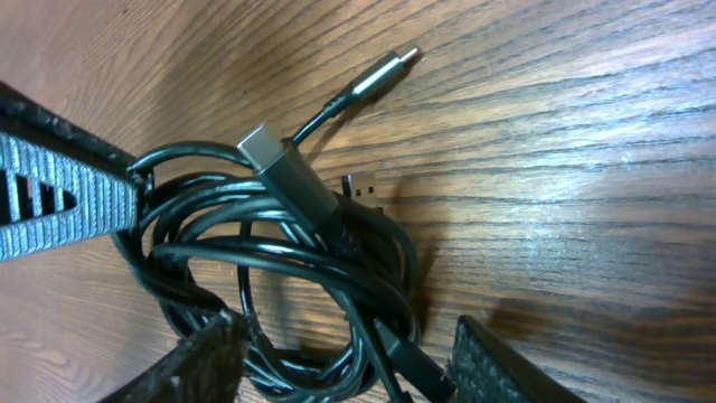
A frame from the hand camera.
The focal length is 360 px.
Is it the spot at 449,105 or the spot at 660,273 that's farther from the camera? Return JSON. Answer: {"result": "spot at 449,105"}
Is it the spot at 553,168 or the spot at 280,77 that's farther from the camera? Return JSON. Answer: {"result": "spot at 280,77"}
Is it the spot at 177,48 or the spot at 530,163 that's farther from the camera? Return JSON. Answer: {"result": "spot at 177,48"}
